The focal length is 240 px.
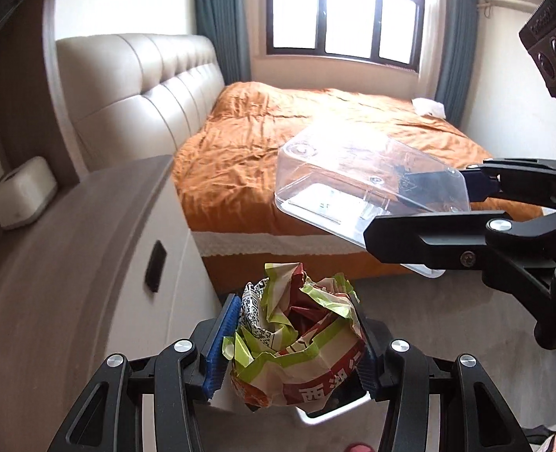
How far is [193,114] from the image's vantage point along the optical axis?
102.4cm

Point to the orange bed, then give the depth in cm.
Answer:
(256, 134), 107.1 cm

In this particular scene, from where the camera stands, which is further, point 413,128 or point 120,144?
point 413,128

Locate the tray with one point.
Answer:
[367,189]

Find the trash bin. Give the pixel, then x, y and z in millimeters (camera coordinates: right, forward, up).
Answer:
(328, 413), at (121, 455, -467)

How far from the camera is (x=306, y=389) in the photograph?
7.0cm

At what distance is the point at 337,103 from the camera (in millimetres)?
1551

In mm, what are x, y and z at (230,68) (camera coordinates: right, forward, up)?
(-441, 1819, 1437)

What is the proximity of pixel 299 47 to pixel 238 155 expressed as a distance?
6.043 feet

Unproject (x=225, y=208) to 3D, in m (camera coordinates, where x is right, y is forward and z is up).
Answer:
(-0.156, 0.700, 0.052)

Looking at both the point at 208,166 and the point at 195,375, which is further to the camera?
the point at 208,166

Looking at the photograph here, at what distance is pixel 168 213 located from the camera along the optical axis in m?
0.38

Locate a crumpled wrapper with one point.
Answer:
[296,345]

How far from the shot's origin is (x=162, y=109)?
729 mm

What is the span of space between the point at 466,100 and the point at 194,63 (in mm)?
2683

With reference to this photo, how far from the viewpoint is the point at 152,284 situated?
294 millimetres

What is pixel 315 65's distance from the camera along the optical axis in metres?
1.94

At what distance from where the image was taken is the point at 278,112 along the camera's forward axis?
1.34m

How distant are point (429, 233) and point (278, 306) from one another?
6.2 centimetres

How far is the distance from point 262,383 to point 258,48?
2478mm
